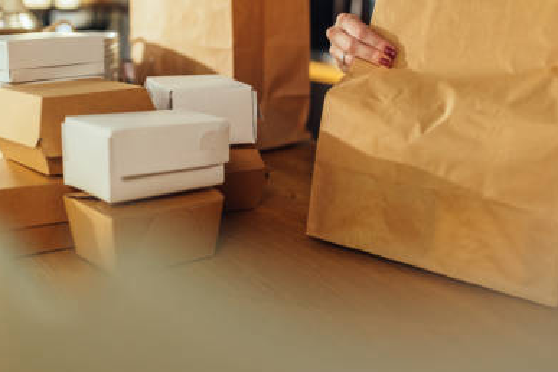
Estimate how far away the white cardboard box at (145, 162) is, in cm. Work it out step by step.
Edges: (61, 160), (230, 147)
Physical size ≈ 16.6 cm
Size in the image = √((230 − 61)² + (160 − 147)²) = 169 px
Focal length ≈ 680 px
Depth = focal length × physical size / size in the image = 680 × 16.6 / 169 = 66.8 cm
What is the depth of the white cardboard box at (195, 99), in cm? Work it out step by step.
Edges: (146, 78), (257, 132)
Physical size ≈ 15.9 cm
Size in the image = √((257 − 146)² + (132 − 78)²) = 123 px
Depth = focal length × physical size / size in the image = 680 × 15.9 / 123 = 87.9 cm
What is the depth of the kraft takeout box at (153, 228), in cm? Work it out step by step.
Edges: (69, 231), (220, 225)
Physical size ≈ 15.2 cm
Size in the image = √((220 − 69)² + (231 − 225)²) = 151 px
Depth = focal length × physical size / size in the image = 680 × 15.2 / 151 = 68.5 cm
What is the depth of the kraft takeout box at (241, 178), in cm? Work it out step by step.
Edges: (253, 146), (237, 211)
Physical size ≈ 8.5 cm
Size in the image = √((253 − 237)² + (211 − 146)²) = 67 px
Depth = focal length × physical size / size in the image = 680 × 8.5 / 67 = 86.3 cm
